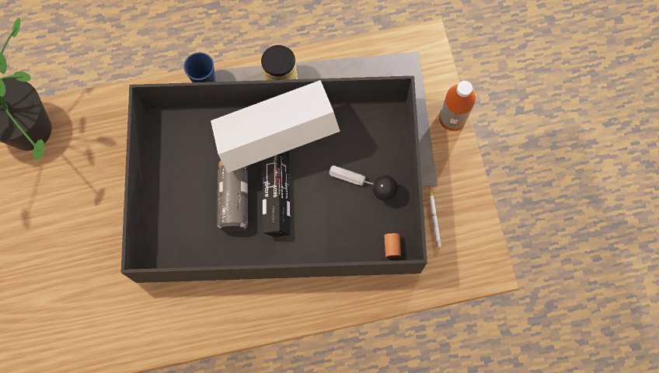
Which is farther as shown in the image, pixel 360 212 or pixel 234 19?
pixel 234 19

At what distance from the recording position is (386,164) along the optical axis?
1687mm

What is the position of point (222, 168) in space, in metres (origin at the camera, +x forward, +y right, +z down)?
(1.624, -0.226, -0.039)

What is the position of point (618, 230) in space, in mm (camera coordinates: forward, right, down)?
(2605, 979, 149)

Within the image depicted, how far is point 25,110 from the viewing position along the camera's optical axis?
1.597m

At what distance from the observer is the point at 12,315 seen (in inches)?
63.10

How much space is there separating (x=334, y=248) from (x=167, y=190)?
385mm

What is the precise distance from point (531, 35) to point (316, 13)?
2.604 feet

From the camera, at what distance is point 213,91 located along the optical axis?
1.648m

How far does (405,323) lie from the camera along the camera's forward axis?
8.267 feet

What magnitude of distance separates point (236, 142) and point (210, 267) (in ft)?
0.838

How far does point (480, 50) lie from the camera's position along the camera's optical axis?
9.180 feet

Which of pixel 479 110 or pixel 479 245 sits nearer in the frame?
pixel 479 245

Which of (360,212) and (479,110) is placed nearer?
(360,212)

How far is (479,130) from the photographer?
2.709 meters

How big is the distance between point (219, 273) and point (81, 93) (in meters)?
0.551

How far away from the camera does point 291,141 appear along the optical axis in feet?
5.125
